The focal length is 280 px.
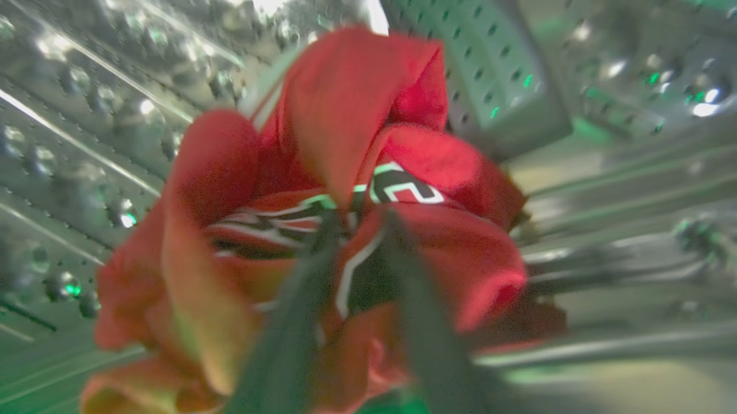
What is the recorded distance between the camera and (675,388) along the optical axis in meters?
0.158

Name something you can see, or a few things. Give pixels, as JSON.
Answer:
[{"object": "drum", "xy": [86, 114]}]
